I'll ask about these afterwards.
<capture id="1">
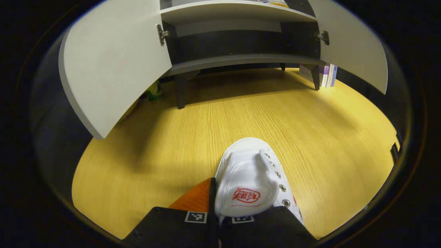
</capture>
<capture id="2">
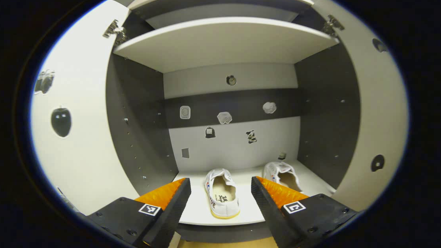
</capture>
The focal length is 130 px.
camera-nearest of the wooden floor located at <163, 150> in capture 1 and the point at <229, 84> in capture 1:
the wooden floor located at <163, 150> in capture 1
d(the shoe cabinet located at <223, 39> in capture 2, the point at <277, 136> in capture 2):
40 cm
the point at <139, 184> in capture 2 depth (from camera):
21 cm
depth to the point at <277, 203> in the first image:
8 cm
